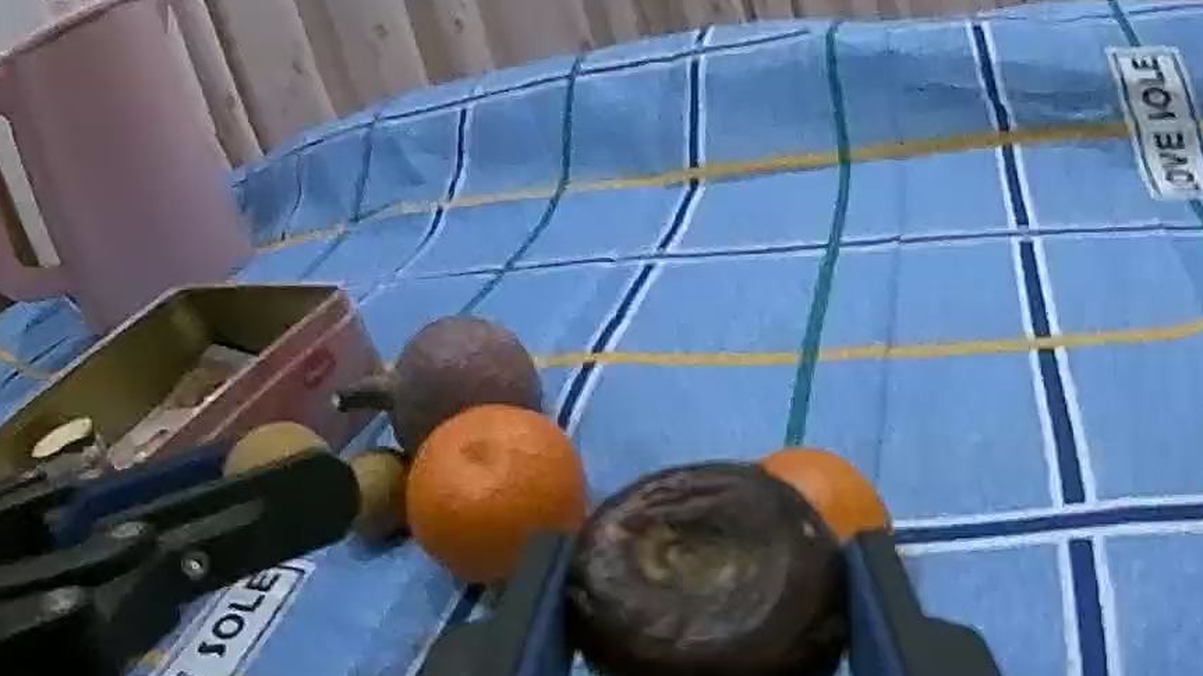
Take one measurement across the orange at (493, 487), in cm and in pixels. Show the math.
Physical size ≈ 4.6 cm
Endpoints: (417, 539), (566, 438)
Apparent size = √((566 − 417)² + (539 − 438)²) = 180 px
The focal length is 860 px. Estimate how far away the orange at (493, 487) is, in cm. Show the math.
Distance = focal length × physical size ÷ apparent size = 860 × 4.6 ÷ 180 = 22.0 cm
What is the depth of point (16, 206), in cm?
90.3
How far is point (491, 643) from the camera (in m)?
0.09
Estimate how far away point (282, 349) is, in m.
0.27
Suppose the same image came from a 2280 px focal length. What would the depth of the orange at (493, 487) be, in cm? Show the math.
Distance = focal length × physical size ÷ apparent size = 2280 × 4.6 ÷ 180 = 58.3 cm
